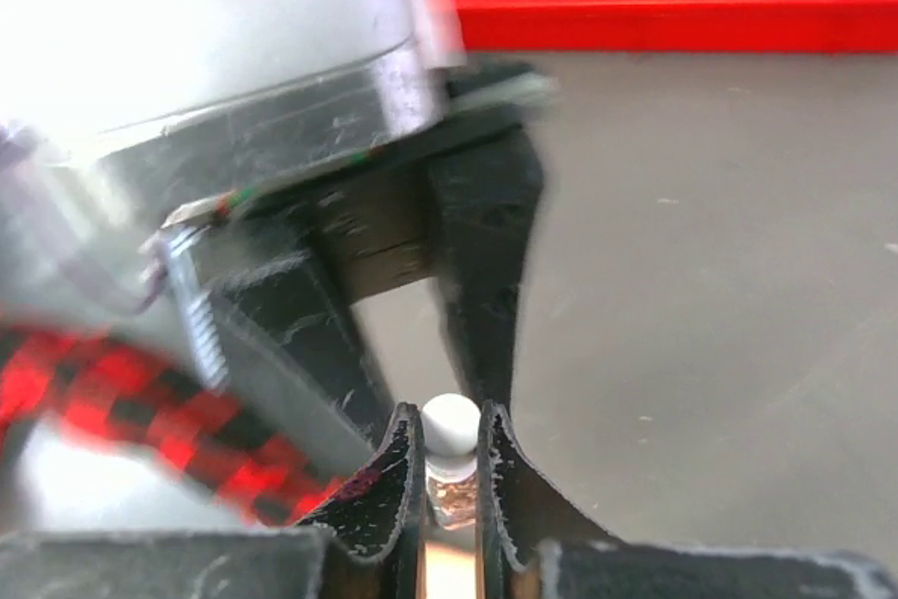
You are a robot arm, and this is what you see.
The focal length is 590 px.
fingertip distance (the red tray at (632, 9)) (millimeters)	392
